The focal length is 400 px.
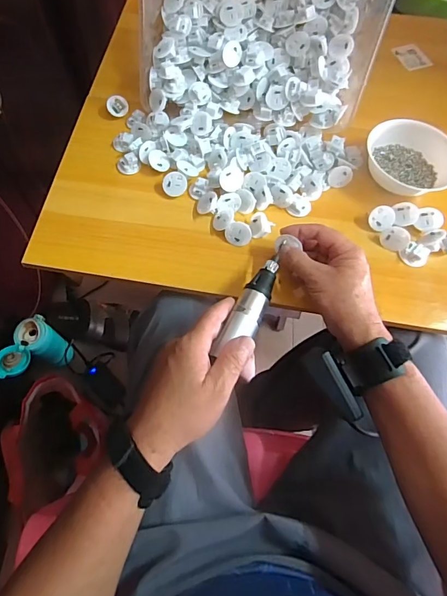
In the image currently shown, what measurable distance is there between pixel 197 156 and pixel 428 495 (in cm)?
43.5

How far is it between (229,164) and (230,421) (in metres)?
0.33

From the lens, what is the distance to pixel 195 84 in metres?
0.52

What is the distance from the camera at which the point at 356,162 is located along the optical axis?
22.12 inches

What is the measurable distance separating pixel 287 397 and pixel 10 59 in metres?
0.73

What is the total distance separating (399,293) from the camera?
52.4cm

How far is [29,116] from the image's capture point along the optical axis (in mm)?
650

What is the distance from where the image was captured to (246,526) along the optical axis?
463 mm

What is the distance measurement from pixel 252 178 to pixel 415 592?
0.46m

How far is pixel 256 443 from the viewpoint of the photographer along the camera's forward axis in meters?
0.62

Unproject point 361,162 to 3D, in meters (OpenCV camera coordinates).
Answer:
(0.192, -0.194, 0.560)

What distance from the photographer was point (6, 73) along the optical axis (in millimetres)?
558

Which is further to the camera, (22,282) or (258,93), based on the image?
(22,282)

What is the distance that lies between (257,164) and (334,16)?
22.1 cm

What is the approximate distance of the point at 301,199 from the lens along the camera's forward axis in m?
0.52

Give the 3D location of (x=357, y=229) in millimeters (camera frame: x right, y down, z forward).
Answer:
(172, -94, 533)

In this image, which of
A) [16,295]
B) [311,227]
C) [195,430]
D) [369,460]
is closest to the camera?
[195,430]

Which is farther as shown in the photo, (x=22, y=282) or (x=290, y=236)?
(x=22, y=282)

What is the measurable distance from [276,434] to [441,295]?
0.970 ft

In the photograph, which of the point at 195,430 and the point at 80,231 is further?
the point at 80,231

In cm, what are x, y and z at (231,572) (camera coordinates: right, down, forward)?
(0.3, 26.4, 45.7)

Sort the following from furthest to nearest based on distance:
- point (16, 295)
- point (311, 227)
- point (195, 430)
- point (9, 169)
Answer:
point (16, 295), point (9, 169), point (311, 227), point (195, 430)

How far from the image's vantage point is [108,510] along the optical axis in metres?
0.34
